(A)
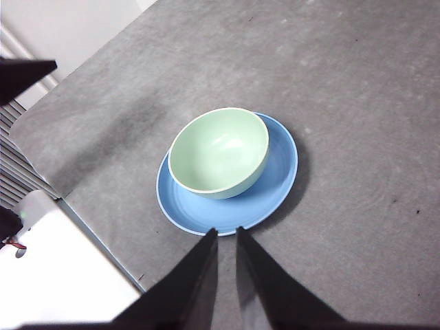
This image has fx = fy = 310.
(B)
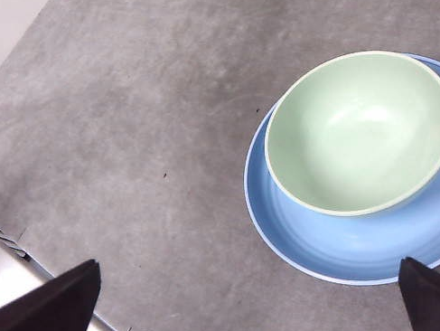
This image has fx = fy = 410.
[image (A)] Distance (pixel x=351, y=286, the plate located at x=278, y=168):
159 millimetres.
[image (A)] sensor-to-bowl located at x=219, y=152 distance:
447 millimetres.
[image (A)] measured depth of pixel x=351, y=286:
310 millimetres.
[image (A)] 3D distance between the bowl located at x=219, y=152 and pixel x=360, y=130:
192 millimetres.
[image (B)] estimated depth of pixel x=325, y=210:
285 millimetres.
